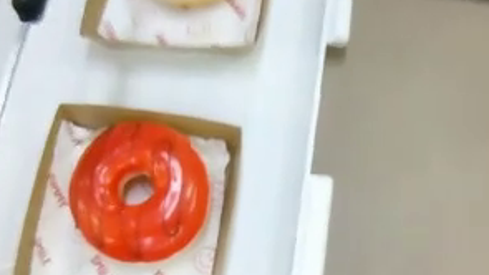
(1) I'm about to grab the donut at pixel (146, 231). How wide is it? Round it.
Solution: 4 inches
(2) From the donut at pixel (146, 231), how far is the brown cardboard holder at pixel (88, 115)? Round it.
Solution: 4 inches
(3) Give me the range from the camera to the donut at pixel (146, 231). Round it.
Solution: 14 inches
